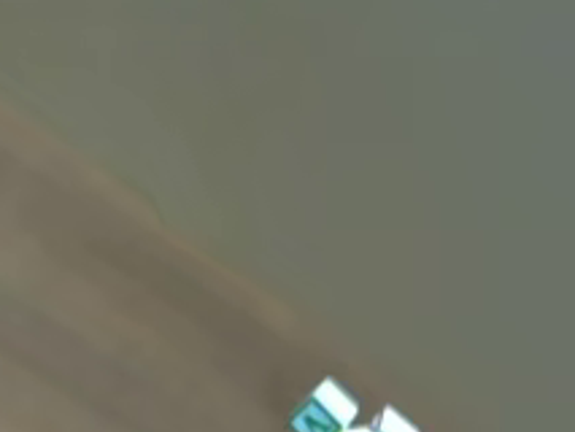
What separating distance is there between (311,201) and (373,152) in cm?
6.0

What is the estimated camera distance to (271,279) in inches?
27.60

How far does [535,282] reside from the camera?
683mm

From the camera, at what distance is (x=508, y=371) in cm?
71.8

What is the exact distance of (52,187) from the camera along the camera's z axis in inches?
23.98

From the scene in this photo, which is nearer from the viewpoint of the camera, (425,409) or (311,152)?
(311,152)

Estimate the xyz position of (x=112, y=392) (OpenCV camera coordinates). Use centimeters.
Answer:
(-10.0, 10.0, 49.1)

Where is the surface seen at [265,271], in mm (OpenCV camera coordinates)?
(-19, 43, 698)

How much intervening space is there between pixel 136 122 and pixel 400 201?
20.5cm

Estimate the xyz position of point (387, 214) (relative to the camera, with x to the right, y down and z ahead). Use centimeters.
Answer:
(7.1, -0.1, 67.0)

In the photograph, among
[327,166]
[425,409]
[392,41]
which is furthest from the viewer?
[425,409]

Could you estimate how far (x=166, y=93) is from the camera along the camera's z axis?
2.112 feet

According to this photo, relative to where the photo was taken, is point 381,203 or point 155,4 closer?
point 155,4

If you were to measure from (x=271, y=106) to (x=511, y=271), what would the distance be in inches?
8.52

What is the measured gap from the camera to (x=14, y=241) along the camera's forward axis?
1.753 ft

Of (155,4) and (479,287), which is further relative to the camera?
(479,287)

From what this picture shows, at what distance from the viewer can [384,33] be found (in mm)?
613

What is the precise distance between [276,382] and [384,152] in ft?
0.59

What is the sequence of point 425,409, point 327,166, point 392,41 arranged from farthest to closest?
point 425,409
point 327,166
point 392,41

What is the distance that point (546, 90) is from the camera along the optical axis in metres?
0.62

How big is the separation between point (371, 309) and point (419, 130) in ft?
0.49

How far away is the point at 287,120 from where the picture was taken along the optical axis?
2.115 ft

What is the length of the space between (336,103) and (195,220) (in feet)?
0.47
